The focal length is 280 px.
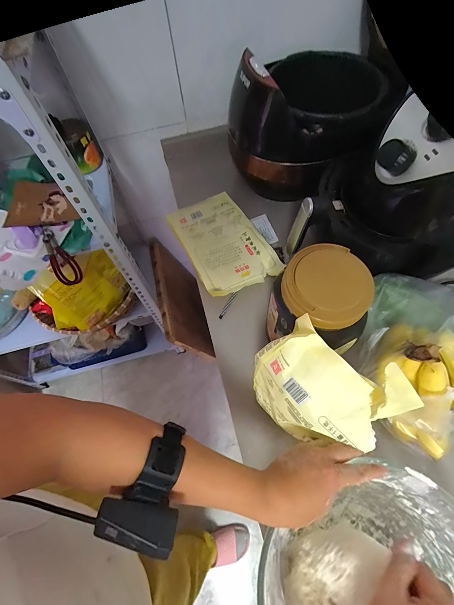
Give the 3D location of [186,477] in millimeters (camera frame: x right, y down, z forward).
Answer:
(-40, 174, 279)

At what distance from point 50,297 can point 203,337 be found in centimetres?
50.3

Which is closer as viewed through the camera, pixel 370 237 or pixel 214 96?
pixel 370 237

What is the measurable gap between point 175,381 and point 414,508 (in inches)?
40.24

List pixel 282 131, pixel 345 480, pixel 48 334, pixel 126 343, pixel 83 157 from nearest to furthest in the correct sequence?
pixel 345 480 → pixel 282 131 → pixel 83 157 → pixel 48 334 → pixel 126 343

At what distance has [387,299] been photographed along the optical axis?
0.453 meters

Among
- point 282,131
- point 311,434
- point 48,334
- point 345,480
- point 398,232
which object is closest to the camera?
point 345,480

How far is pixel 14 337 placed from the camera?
0.894 metres

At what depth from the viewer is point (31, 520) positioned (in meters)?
0.314

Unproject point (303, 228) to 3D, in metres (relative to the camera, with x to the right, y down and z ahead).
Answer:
(0.143, -0.137, 0.523)

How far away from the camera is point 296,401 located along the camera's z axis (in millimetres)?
337

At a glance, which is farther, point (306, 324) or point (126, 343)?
point (126, 343)

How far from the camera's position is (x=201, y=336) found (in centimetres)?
104.6

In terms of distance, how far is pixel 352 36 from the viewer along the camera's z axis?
0.745m

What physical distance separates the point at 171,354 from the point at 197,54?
41.27 inches

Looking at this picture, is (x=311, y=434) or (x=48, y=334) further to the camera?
(x=48, y=334)

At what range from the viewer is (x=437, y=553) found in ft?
1.193

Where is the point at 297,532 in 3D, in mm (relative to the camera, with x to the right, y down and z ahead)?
(101, 330, 404)

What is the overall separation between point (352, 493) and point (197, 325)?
2.425 feet

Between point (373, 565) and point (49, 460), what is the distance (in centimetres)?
37.1

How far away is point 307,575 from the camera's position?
1.117ft

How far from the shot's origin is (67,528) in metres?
0.329

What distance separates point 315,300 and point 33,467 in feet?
1.041
